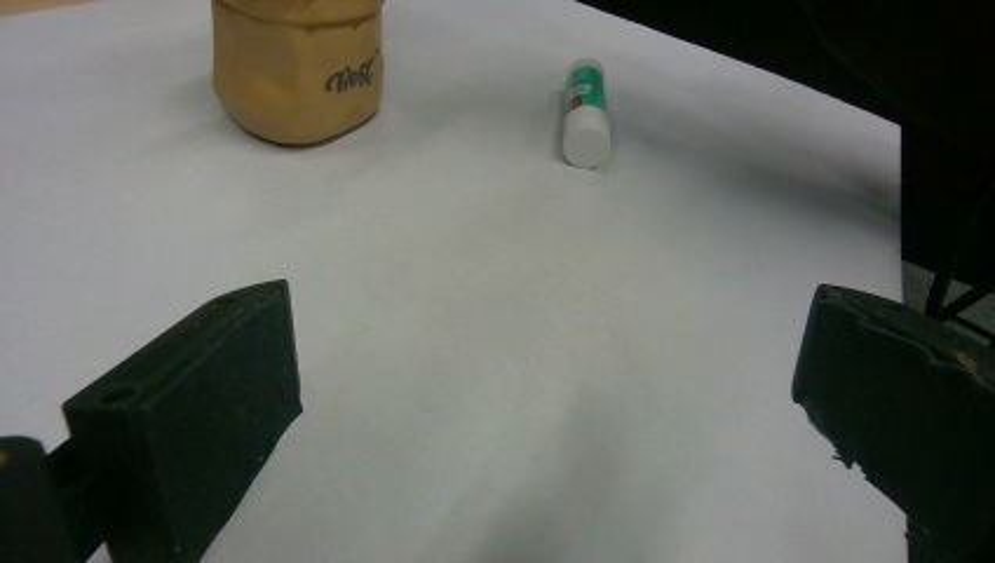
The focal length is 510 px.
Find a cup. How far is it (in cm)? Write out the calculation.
Location: (296, 71)
Opposite edges: (214, 72), (381, 72)
Size in the image = 381 - 214 = 167 px
Real size ≈ 7.8 cm
Depth = focal length * real size / size in the image = 510 * 7.8 / 167 = 23.8 cm
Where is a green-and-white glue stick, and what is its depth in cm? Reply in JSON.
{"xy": [585, 111], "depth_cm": 28.3}
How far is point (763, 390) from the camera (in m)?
0.199
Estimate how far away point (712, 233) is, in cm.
26.6
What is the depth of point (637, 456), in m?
0.170
